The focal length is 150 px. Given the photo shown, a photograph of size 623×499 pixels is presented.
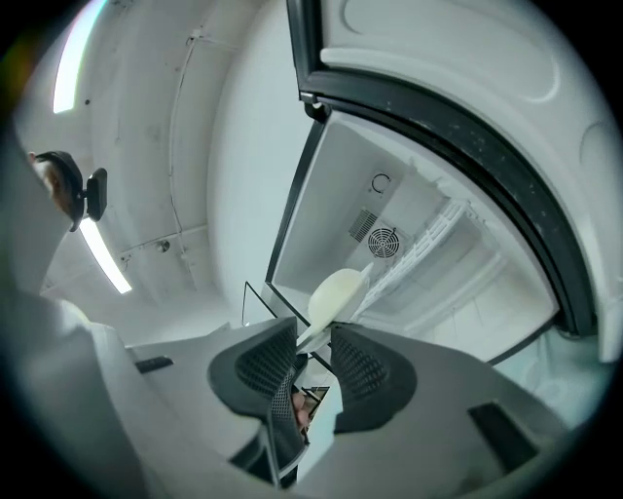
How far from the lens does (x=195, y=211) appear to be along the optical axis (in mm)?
1718

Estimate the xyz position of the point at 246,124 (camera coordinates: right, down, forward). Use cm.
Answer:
(-50.2, -93.7, 88.2)

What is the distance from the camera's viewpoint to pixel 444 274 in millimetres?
289

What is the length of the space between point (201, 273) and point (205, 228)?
106.4 centimetres

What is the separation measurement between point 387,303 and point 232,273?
77.08 inches

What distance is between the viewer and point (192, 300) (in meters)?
2.44

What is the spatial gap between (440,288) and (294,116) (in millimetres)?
1000

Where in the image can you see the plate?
(337, 293)

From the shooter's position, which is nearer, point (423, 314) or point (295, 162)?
point (423, 314)

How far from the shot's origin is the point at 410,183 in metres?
0.27

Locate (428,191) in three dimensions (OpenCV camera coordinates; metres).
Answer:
(0.248, -0.116, 0.253)

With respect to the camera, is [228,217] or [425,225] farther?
[228,217]

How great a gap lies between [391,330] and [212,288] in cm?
349.7

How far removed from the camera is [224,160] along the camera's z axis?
1.20 metres

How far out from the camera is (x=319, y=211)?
282 millimetres

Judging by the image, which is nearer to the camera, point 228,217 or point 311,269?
point 311,269

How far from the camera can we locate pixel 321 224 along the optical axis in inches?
12.85

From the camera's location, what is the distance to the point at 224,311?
8.528 ft
